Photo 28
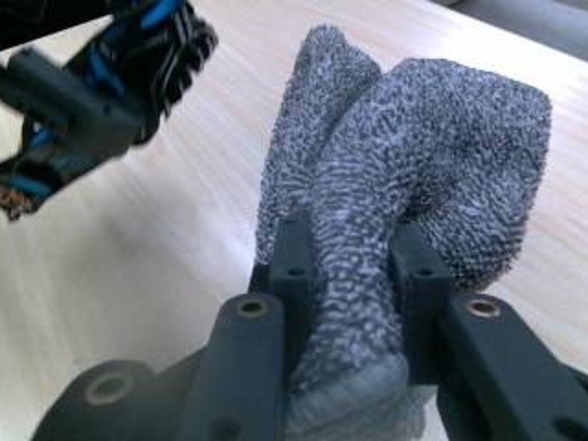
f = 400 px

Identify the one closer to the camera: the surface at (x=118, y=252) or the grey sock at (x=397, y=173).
The closer one is the grey sock at (x=397, y=173).
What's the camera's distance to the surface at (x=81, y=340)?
Approximately 8.6 inches.
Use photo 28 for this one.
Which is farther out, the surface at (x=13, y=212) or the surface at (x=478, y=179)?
The surface at (x=13, y=212) is further.
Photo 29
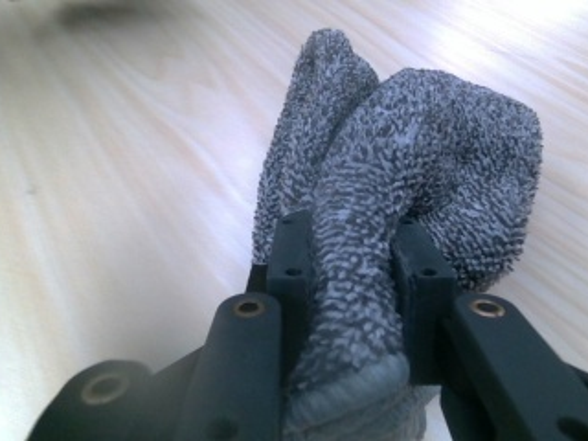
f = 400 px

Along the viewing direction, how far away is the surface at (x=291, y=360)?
The depth is 2.9 inches.
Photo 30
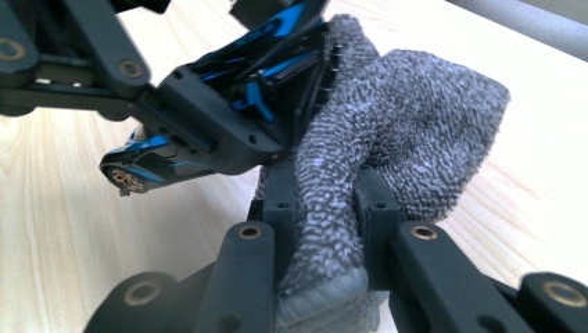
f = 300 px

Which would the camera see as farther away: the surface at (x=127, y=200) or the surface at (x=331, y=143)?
the surface at (x=127, y=200)
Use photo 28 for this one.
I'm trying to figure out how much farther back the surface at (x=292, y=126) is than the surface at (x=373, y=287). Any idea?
The gap is 2.0 inches.
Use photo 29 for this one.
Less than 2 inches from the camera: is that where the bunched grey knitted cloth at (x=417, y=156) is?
no
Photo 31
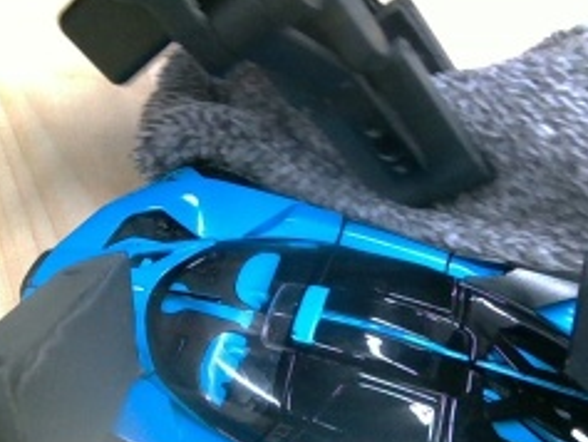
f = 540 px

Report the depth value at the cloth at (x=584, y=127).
Looks like 4.2 inches.
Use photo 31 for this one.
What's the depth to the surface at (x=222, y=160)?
Close to 5.0 inches.
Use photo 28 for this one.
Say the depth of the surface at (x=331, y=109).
Around 4.8 inches.
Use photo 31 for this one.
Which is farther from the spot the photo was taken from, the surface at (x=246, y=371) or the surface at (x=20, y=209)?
The surface at (x=20, y=209) is farther.
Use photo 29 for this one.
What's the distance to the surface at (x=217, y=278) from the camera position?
Around 6.6 inches.
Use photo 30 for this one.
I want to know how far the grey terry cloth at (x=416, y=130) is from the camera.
Estimated at 3.8 inches.
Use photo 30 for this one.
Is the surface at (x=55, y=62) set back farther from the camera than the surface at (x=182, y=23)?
no
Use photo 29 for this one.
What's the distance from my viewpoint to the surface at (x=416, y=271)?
3.0 inches from the camera.
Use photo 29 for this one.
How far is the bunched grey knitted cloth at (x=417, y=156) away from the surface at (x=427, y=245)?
Straight line: 0.9 inches.
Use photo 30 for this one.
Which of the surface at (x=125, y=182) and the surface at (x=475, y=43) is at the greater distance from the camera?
The surface at (x=475, y=43), by depth.
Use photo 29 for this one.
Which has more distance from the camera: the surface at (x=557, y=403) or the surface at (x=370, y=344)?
It would be the surface at (x=370, y=344).
